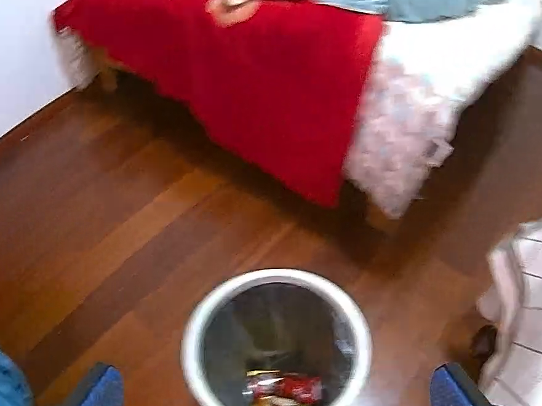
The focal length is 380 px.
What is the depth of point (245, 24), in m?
0.734
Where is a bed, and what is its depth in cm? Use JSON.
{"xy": [272, 42], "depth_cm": 71.1}
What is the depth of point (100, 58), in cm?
135.8
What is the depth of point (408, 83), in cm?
58.7
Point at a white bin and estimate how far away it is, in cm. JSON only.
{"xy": [276, 352], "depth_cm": 71.2}
